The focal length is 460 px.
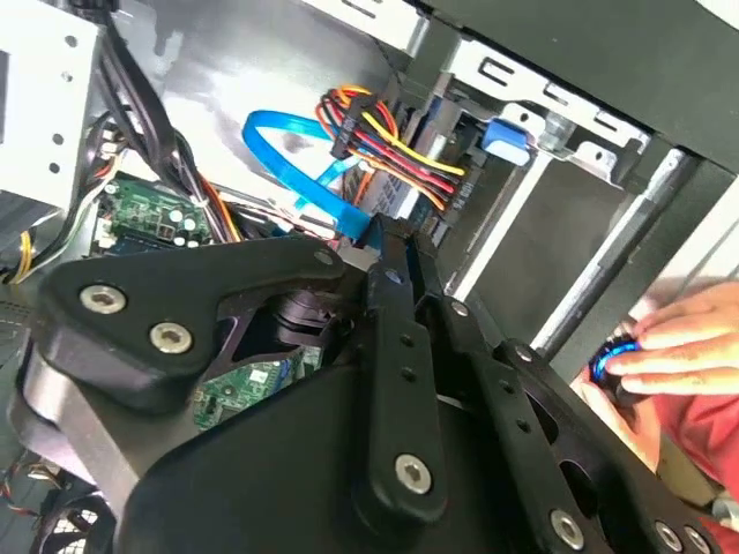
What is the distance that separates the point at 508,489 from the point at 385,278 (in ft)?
0.194

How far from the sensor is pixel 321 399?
3.03 inches

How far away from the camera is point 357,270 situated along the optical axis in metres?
0.121

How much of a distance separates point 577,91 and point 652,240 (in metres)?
0.069

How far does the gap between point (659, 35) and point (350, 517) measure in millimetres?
164

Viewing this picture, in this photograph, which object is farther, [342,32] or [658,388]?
[658,388]

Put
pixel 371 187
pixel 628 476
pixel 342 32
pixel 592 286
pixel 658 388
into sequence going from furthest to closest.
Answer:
pixel 658 388, pixel 342 32, pixel 371 187, pixel 592 286, pixel 628 476

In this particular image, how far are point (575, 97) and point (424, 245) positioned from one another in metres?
0.071

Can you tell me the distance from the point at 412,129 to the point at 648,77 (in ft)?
0.319

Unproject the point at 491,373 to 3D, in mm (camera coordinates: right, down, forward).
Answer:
(26, 20, 94)

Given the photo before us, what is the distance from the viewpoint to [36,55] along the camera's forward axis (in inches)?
5.23

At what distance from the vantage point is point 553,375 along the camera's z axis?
0.115m

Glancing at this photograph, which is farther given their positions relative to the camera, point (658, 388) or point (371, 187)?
point (658, 388)

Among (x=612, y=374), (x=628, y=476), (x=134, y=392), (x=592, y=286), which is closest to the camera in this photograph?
(x=134, y=392)

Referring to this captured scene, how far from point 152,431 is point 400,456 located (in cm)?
3.6

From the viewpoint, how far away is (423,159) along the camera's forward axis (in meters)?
0.170

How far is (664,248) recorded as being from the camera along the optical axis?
180 mm

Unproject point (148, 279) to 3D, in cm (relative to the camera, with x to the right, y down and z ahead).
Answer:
(-3.7, 0.1, 7.7)

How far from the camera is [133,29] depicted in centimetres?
21.8

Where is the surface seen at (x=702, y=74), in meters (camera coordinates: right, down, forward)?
(0.110, -0.066, 0.149)

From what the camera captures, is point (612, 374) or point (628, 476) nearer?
point (628, 476)

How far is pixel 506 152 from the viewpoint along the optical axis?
0.166 metres

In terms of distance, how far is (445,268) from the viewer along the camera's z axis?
197 mm
